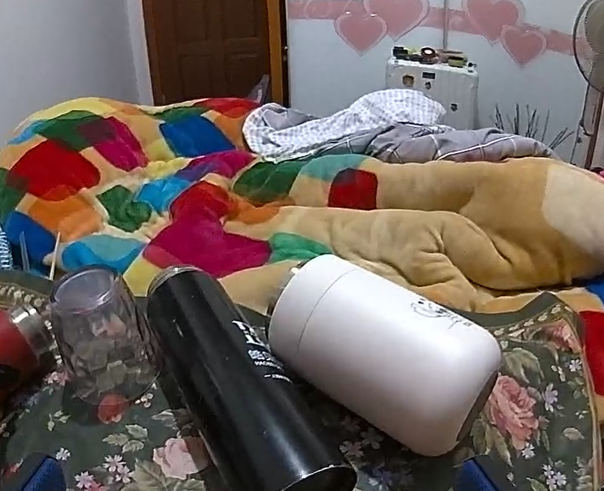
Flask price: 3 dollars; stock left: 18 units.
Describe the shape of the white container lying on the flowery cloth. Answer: It is a cylinder with rounded edges.
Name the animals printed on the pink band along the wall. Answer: The pink band on the wall is decorated with hearts, not animals.
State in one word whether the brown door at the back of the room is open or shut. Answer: Shut
What depth would a depth sensor at the camera report for the black bottle at (247, 405)? Answer: 9.0 inches from the camera.
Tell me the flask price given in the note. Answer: 3 dollars
